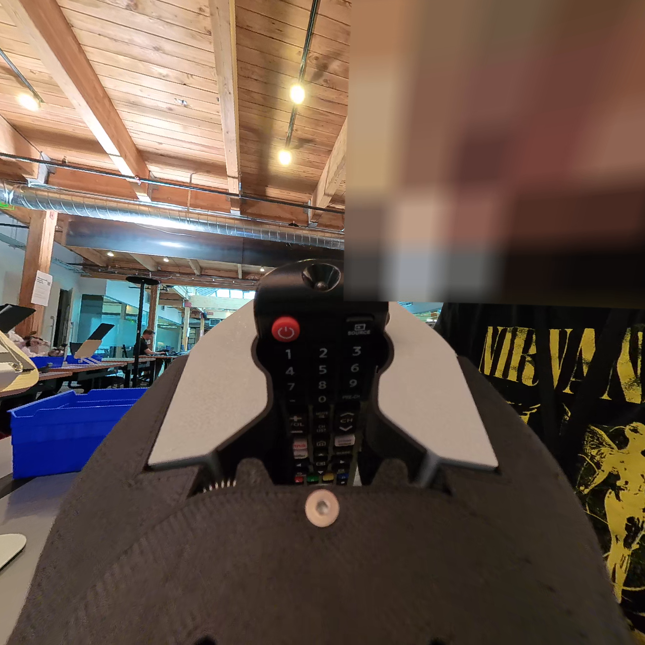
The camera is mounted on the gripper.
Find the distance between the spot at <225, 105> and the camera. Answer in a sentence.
It's roughly 2.35 meters from the lens.
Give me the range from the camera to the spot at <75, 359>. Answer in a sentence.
Its depth is about 3.14 meters.
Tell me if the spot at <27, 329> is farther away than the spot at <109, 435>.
yes
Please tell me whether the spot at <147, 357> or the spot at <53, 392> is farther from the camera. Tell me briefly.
Probably the spot at <147, 357>.
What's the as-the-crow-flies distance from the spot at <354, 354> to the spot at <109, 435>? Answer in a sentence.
I'd say 0.08 meters.
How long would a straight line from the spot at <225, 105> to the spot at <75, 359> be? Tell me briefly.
Around 3.17 meters, point to point.
